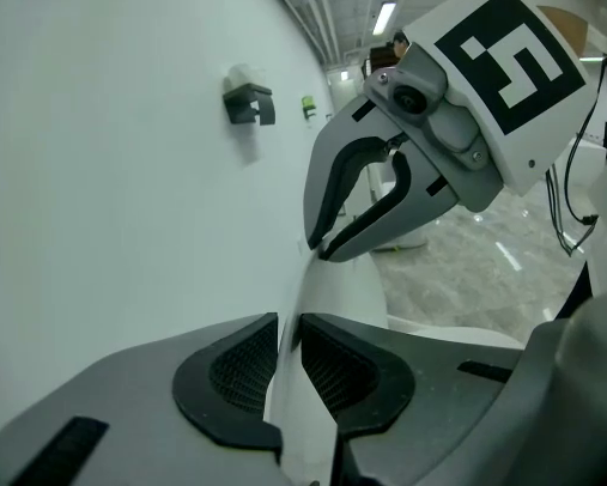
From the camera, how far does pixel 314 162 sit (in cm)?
12.3

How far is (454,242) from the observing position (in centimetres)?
117.2

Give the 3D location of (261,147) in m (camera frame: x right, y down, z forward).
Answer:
(-0.168, -0.390, 0.667)

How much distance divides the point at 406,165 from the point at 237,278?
0.507 meters

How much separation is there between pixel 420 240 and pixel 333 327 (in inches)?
56.88

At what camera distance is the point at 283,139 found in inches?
34.71

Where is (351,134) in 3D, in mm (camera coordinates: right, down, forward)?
(33, -70, 106)

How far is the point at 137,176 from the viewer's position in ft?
0.767

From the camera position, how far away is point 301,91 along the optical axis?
132.6 centimetres

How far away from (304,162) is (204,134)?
3.093 ft

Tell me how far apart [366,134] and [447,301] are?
1.140 m

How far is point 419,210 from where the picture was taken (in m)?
0.103

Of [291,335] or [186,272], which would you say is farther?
[186,272]

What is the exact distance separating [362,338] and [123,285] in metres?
0.349

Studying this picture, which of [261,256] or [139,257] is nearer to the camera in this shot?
[139,257]

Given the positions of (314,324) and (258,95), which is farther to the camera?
(258,95)

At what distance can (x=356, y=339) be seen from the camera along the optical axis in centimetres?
7.5

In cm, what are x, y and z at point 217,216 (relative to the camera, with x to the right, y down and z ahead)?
(-22.6, -6.9, 43.9)

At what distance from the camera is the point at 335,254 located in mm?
135

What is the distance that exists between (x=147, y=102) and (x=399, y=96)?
44.0cm

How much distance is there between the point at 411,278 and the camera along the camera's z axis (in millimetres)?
1063

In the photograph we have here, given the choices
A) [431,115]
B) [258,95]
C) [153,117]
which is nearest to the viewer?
[431,115]

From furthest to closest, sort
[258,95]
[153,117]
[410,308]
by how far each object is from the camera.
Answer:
[410,308]
[258,95]
[153,117]
